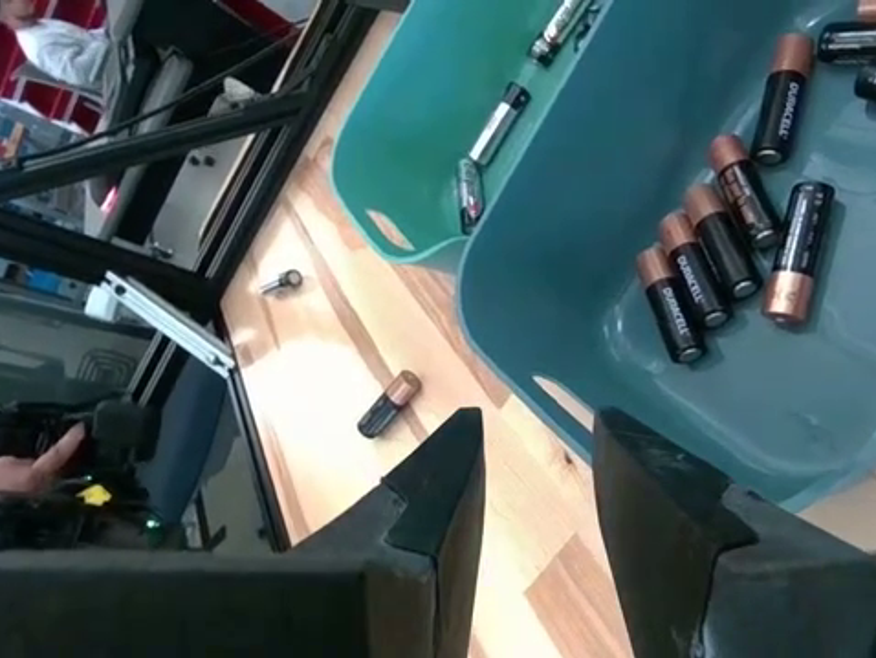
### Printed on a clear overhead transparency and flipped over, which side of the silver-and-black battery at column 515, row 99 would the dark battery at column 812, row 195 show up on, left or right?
left

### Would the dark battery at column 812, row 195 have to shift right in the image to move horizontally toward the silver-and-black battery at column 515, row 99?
no

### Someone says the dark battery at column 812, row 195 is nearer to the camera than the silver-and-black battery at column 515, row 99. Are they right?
yes

